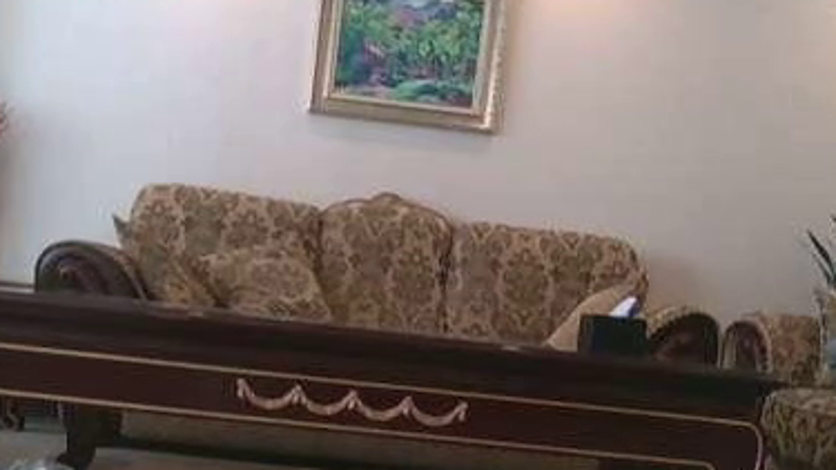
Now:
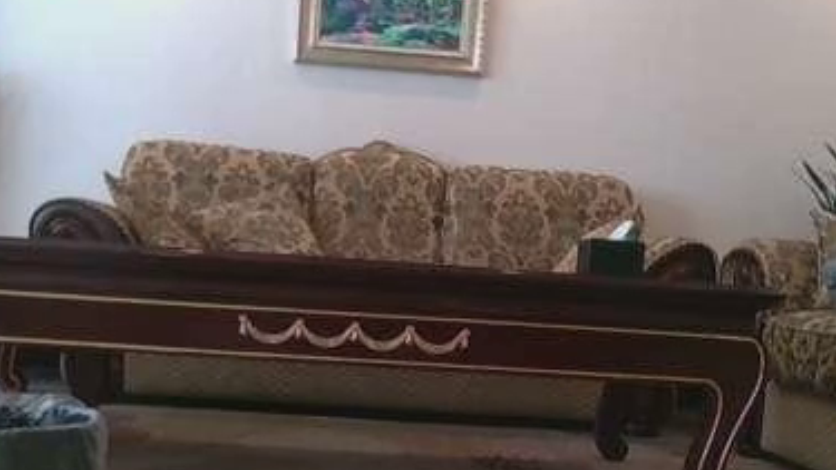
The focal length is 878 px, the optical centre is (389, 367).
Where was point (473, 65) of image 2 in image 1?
[485, 123]
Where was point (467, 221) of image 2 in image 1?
[471, 278]
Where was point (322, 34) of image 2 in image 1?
[336, 86]
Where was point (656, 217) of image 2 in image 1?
[660, 280]
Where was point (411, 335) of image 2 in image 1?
[408, 406]
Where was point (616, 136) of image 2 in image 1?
[623, 199]
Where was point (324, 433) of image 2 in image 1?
out of view
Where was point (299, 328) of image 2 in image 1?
[297, 394]
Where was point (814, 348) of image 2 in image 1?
[814, 429]
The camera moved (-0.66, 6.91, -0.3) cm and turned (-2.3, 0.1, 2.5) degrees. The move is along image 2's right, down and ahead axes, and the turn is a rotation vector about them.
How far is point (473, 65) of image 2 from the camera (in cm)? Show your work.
Same point in image 1: (485, 123)
Lens distortion: small
Corrected for the turn = (485, 123) rotated by (2.3, -0.1, -2.5) degrees = (473, 81)
Shift in y = 81 − 65 = 16 px
Pixels from centre = 81 − 367 = -286 px
Depth = (focal length × move down − pixels from centre × move ahead) ÷ shift = (878 × 6.91 − (-286) × (-0.3)) ÷ 16 = (6066.98 − 85.8) ÷ 16 = 5981.18 ÷ 16 = 373.8 cm
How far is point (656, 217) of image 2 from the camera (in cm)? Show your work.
Same point in image 1: (660, 280)
Lens distortion: small
Corrected for the turn = (660, 280) rotated by (2.3, -0.1, -2.5) degrees = (655, 233)
Shift in y = 233 − 217 = 16 px
Pixels from centre = 233 − 367 = -134 px
Depth = (focal length × move down − pixels from centre × move ahead) ÷ shift = (878 × 6.91 − (-134) × (-0.3)) ÷ 16 = (6066.98 − 40.2) ÷ 16 = 6026.78 ÷ 16 = 376.7 cm
